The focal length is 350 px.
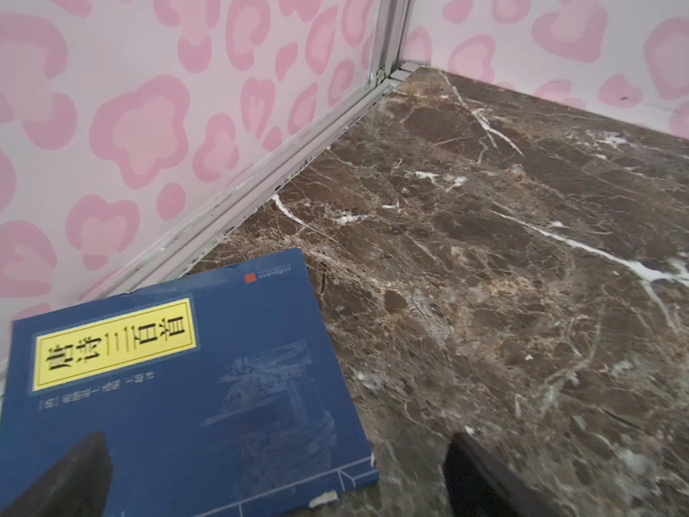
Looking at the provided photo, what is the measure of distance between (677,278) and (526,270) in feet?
0.318

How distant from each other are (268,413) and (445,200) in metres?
0.220

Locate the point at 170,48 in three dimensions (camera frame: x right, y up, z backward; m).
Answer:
(-0.132, 0.150, -0.247)

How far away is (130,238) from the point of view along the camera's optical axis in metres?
0.288

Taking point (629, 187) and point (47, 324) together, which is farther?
point (629, 187)

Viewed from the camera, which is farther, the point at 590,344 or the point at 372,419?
the point at 590,344

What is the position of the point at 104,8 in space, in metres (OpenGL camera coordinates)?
(-0.151, 0.148, -0.196)

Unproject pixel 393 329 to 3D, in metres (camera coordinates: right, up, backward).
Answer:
(0.029, -0.042, -0.240)

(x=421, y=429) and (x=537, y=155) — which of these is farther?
(x=537, y=155)

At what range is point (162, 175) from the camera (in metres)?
0.289

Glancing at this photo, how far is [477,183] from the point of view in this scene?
34.0 cm

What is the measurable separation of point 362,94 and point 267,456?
453mm

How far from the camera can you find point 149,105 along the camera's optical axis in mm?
251

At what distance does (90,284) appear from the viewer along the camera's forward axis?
27.0 centimetres

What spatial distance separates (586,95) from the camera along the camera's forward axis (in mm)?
460

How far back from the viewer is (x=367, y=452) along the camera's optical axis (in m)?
0.184

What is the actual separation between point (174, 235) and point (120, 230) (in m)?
0.059

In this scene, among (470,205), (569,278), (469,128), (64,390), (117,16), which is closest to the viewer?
(64,390)

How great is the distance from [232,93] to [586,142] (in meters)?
0.344

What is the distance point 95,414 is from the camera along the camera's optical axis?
0.553ft

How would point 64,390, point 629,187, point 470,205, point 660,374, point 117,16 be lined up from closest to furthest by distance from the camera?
point 64,390 < point 117,16 < point 660,374 < point 470,205 < point 629,187

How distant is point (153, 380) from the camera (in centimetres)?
18.3

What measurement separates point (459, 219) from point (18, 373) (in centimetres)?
31.7
